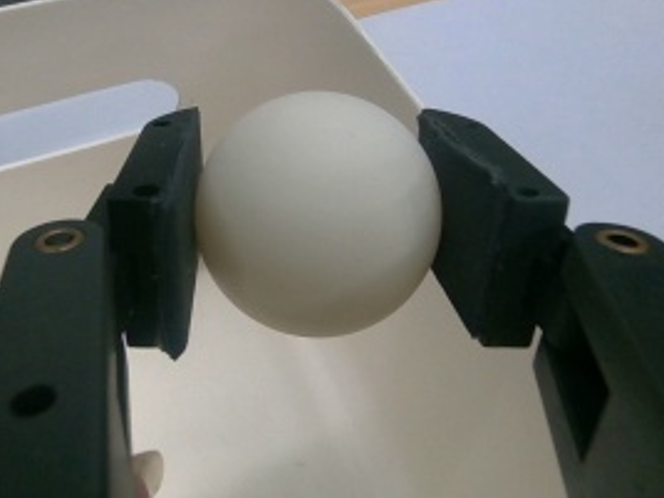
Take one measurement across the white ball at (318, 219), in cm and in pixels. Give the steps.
Physical size ≈ 4.6 cm
Edges: (318, 92), (318, 335)
Size in the image = 335 - 92 = 243 px
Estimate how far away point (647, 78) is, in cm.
35.9
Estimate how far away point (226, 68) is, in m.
0.193
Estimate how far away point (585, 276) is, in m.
0.071
